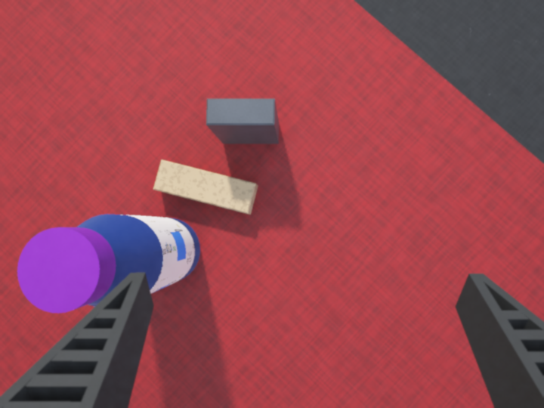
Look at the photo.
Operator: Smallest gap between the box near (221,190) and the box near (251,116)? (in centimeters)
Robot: 2.1
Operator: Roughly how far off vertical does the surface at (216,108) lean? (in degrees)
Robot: 90
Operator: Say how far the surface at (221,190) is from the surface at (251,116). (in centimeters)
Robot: 5.6
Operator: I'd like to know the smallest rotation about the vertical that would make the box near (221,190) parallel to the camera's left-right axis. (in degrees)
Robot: 14
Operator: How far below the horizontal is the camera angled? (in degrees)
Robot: 85
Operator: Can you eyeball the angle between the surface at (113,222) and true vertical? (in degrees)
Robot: 18
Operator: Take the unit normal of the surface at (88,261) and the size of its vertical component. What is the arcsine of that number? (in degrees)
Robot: 90
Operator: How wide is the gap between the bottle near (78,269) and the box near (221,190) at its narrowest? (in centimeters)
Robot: 1.5
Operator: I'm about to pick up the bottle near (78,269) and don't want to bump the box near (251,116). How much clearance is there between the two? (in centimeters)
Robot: 5.7
